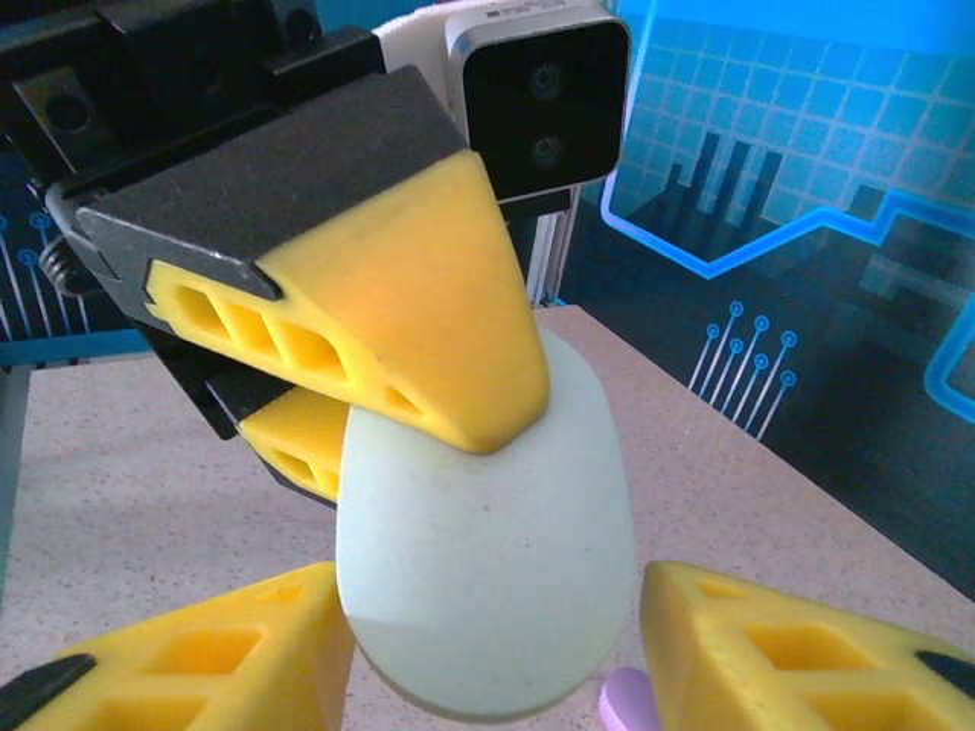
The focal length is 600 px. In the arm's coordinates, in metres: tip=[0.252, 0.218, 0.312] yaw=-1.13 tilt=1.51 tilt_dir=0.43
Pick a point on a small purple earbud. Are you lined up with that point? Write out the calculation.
Small purple earbud: pixel (632, 705)
Where the gripper would land if it went straight down: (498, 593)
Offset right in the image ≈ 0.130 m
Offset up in the image ≈ 0.154 m, ignoring height (the point only appears below the landing spot because of the viewpoint)
Image right, in the arm's axes = (cos(yaw), sin(yaw)) = (cos(-1.13), sin(-1.13)) = (0.427, -0.904)
Image up, in the arm's axes = (-sin(yaw), cos(yaw)) = (0.904, 0.427)
Move = offset right × image right + offset up × image up = 0.130 × (0.427, -0.904) + 0.154 × (0.904, 0.427) = (0.195, -0.052) m
New position = tip + move = (0.252, 0.218) + (0.195, -0.052) = (0.447, 0.166) m
Distance to move = √(0.195² + (-0.052)²) = 0.202 m
Lined up (within 0.02 m)? 0.202 ≥ 0.02, so no
